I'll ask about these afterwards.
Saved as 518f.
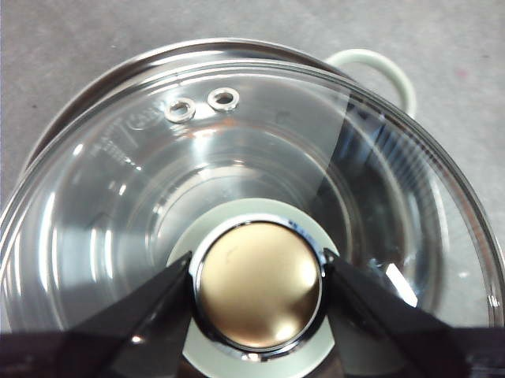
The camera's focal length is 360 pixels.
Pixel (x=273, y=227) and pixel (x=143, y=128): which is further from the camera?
pixel (x=143, y=128)

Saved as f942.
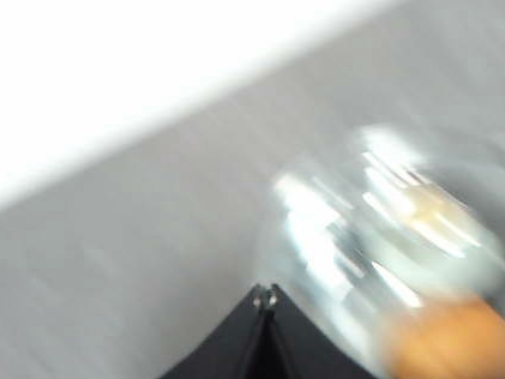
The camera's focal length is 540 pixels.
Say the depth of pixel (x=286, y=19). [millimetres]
825 mm

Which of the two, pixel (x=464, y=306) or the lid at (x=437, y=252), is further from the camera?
pixel (x=464, y=306)

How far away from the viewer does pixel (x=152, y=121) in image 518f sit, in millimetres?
169 mm

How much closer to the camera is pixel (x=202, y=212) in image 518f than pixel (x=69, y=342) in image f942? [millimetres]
365 mm

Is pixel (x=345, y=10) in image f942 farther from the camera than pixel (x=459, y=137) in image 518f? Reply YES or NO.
YES

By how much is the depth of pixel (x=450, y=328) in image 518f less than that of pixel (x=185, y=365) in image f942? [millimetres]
25 mm

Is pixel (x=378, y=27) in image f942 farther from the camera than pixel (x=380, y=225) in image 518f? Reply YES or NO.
YES

